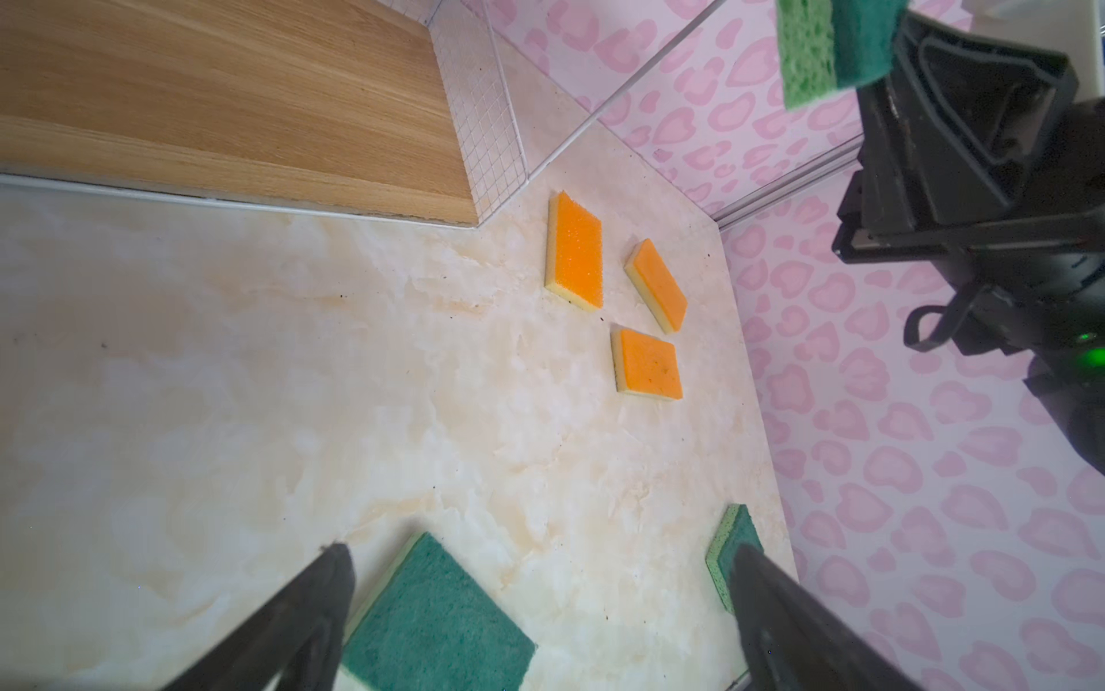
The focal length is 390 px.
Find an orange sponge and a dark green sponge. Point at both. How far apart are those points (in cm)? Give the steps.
Orange sponge: pixel (573, 255), depth ≈ 41.9 cm
Dark green sponge: pixel (834, 34), depth ≈ 13.5 cm
Offset across the image ≈ 6.7 cm
Depth offset = 41.9 - 13.5 = 28.4 cm
Straight-line distance = √(offset across the image² + depth offset²) = √(6.7² + 28.4²) = 29.2 cm
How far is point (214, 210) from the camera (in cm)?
22.3
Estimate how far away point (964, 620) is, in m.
0.56
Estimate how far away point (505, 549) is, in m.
0.29
